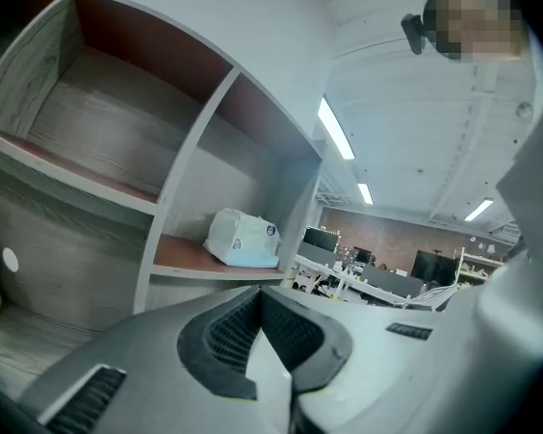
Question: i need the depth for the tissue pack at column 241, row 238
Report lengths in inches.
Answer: 10 inches

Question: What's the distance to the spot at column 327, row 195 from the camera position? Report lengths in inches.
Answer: 182 inches

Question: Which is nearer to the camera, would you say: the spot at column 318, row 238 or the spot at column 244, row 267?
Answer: the spot at column 244, row 267

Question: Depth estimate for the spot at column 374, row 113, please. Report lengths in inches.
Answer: 60 inches

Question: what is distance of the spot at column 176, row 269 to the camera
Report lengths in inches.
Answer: 6 inches

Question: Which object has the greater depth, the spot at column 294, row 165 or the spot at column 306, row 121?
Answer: the spot at column 306, row 121

